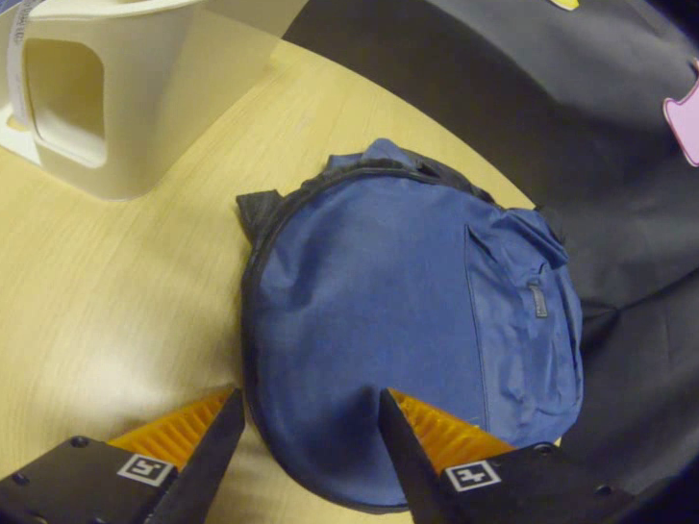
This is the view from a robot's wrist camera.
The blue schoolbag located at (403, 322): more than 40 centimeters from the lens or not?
no
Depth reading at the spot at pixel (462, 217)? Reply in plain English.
About 26.8 centimeters.
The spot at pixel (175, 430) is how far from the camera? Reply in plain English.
8.8 centimeters or so.
